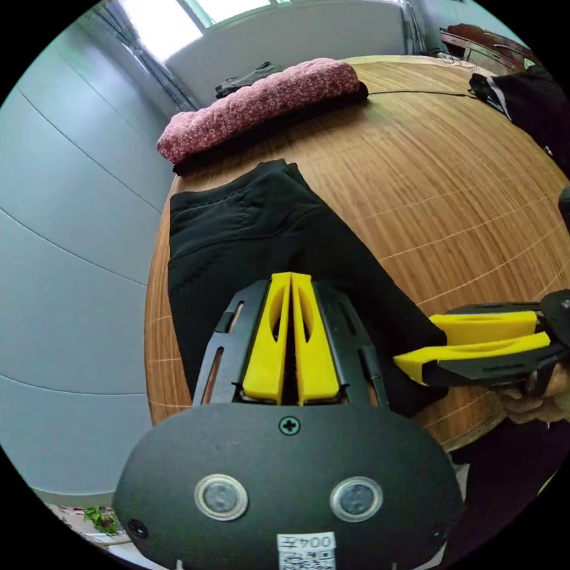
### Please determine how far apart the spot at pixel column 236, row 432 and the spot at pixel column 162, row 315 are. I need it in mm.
356 millimetres

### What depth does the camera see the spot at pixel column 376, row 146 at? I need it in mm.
315 millimetres

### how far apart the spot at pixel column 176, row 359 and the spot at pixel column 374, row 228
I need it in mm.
388 millimetres

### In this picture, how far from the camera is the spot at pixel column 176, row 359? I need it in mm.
278 millimetres

